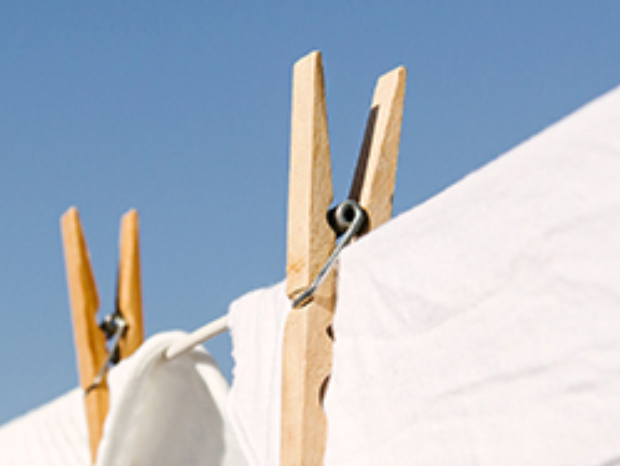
The segment joining point (x=491, y=287) and the clothespin metal spring at (x=344, y=235) has a length of 0.037 meters.
Looking at the clothespin metal spring at (x=344, y=235) and point (x=491, y=287), the camera sits closer to point (x=491, y=287).
The distance from the camera to the wooden clothespin at (x=317, y=262) is 0.230 meters.
The distance separating the wooden clothespin at (x=317, y=262) and point (x=603, y=337) is roughly 0.062 meters.
The scene depth at point (x=603, y=337) is 0.180 meters.
In camera coordinates, point (x=379, y=449) has a depth of 0.215 meters.
The range from the camera to point (x=568, y=198) is 0.185 meters.
